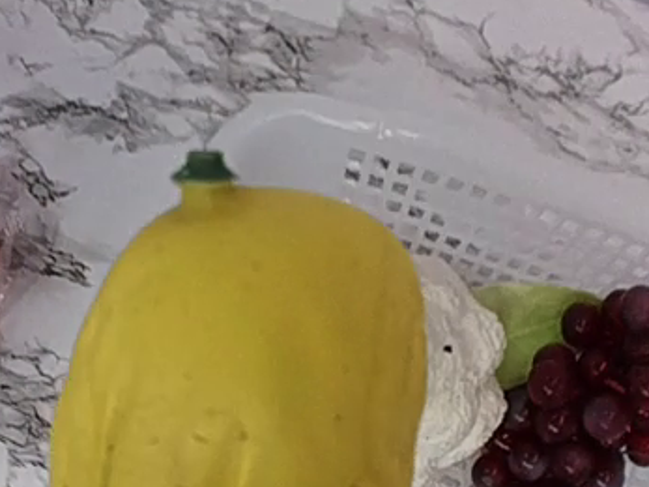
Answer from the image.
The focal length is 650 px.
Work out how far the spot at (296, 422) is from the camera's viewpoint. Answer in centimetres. 6.6 centimetres.
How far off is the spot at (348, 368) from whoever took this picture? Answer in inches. 2.8 inches.
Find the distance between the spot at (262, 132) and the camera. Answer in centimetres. 24.8 centimetres.
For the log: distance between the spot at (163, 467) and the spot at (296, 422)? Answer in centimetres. 1.5 centimetres.
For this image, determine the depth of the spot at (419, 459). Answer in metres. 0.262 metres.
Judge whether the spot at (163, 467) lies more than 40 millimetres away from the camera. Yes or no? Yes.
